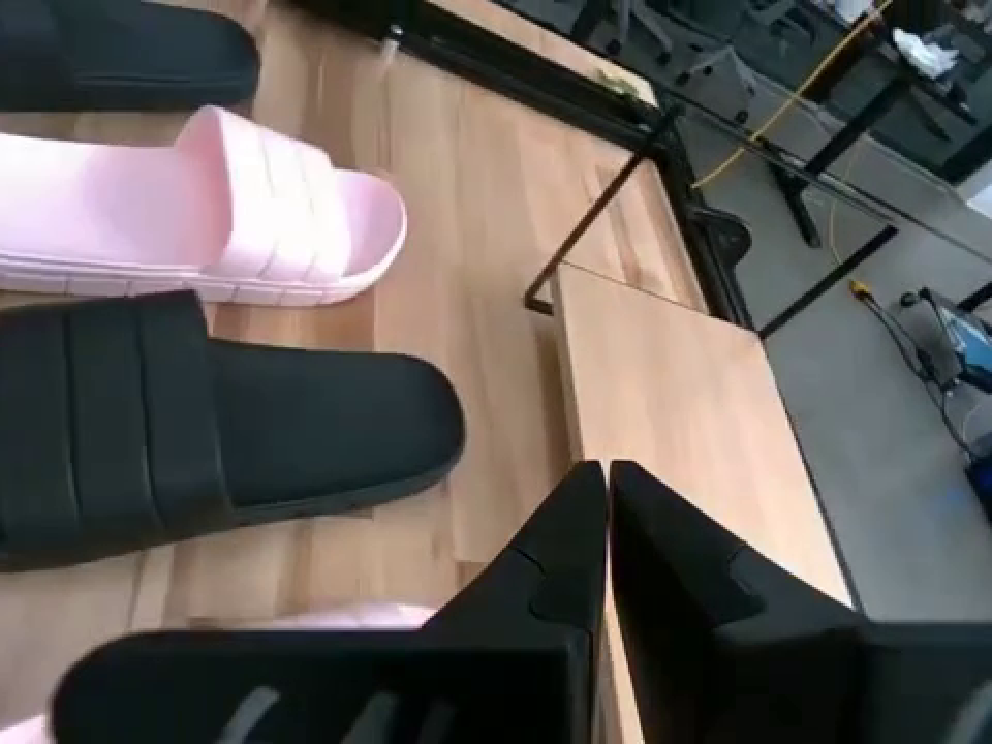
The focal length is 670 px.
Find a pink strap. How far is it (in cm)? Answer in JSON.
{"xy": [292, 246], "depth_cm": 36.0}
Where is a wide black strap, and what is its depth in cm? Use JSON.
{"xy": [108, 445], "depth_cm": 24.4}
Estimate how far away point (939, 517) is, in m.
2.536
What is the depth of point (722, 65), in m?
3.669
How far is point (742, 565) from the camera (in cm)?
6.9
